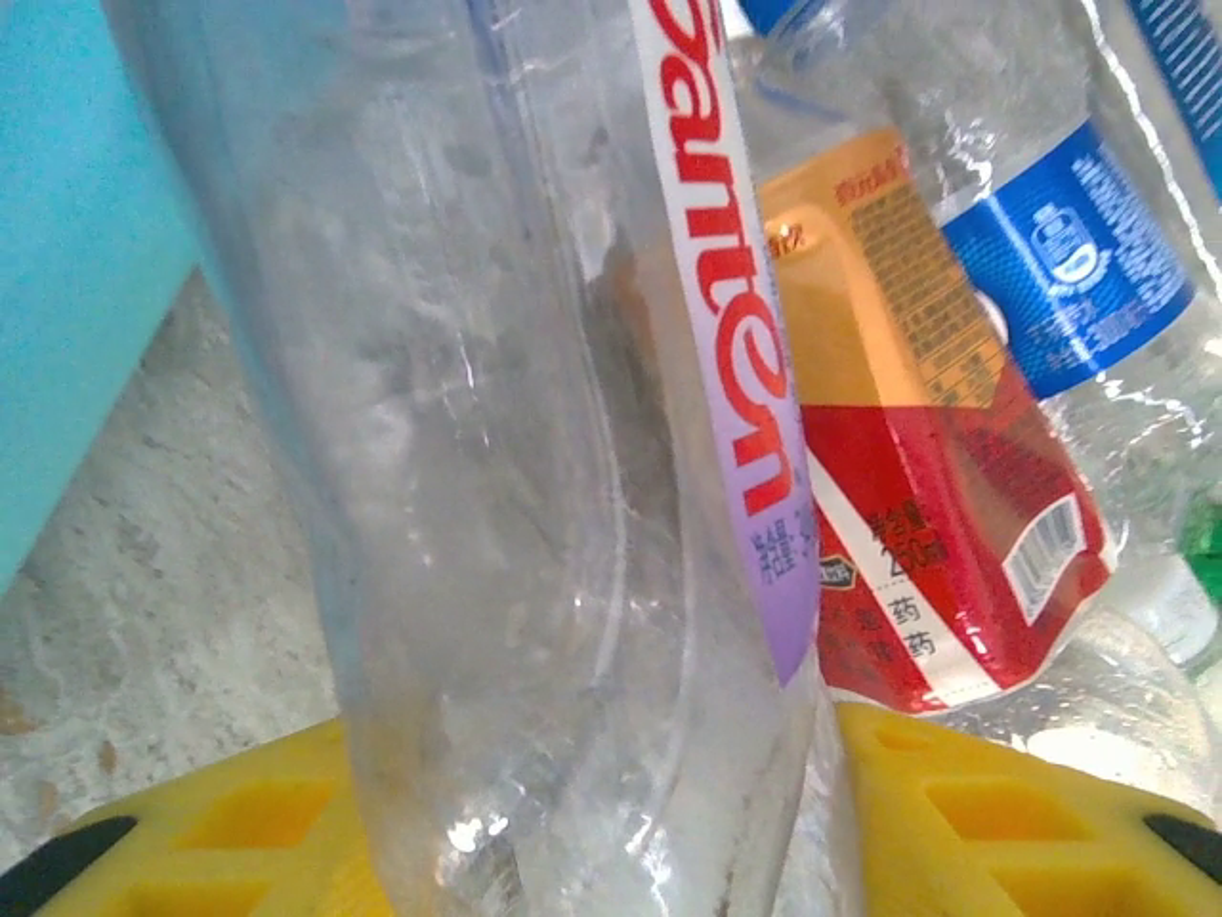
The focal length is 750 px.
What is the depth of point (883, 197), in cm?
11.4
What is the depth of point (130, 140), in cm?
9.4
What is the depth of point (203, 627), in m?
0.12
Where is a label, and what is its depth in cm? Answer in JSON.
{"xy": [1066, 249], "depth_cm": 13.8}
